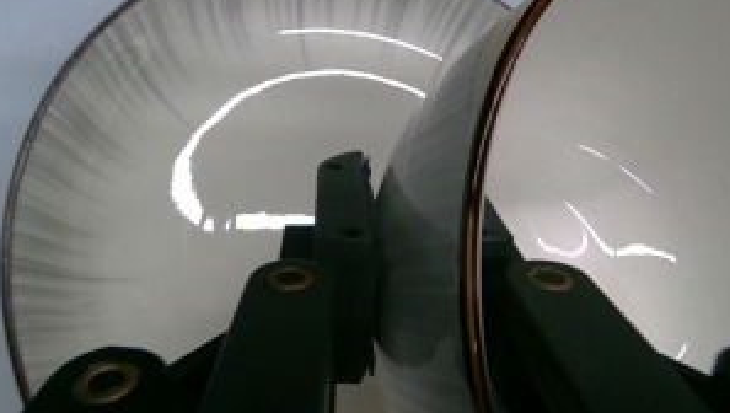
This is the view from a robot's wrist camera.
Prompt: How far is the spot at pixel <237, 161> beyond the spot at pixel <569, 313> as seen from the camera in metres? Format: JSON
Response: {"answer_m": 0.083}

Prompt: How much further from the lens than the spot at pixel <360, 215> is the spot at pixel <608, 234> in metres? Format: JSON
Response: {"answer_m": 0.069}

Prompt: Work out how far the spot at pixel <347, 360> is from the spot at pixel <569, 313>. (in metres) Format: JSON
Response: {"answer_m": 0.031}

